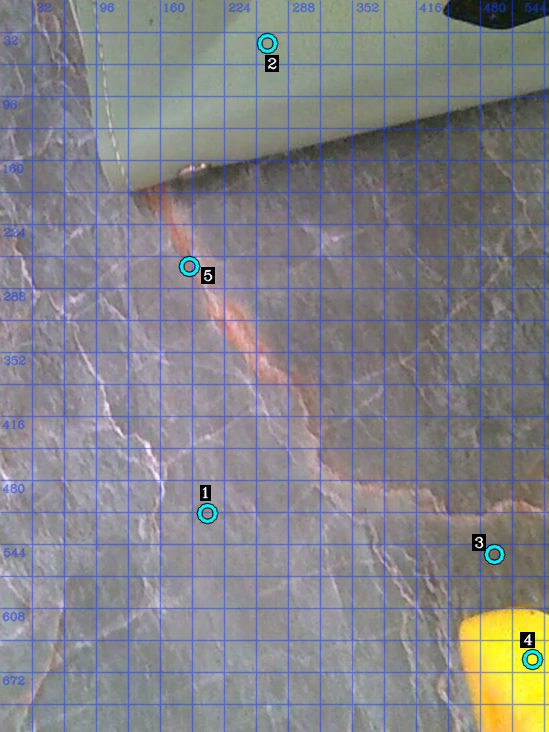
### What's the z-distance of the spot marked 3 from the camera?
11.8 centimeters

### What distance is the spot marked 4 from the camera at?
8.6 centimeters

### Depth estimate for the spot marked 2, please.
10.6 centimeters

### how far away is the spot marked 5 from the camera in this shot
12.2 centimeters

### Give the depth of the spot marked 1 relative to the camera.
12.1 centimeters

